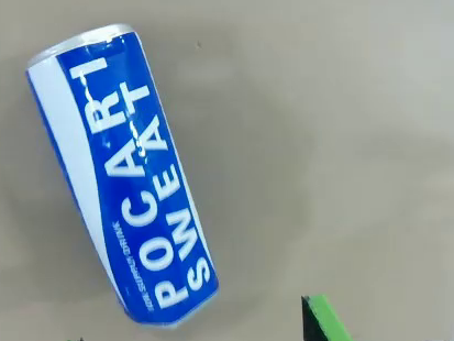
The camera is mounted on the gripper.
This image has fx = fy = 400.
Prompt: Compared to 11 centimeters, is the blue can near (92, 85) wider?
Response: nope

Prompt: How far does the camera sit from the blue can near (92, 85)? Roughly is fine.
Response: The blue can near (92, 85) lies at roughly 15 centimeters from the camera.

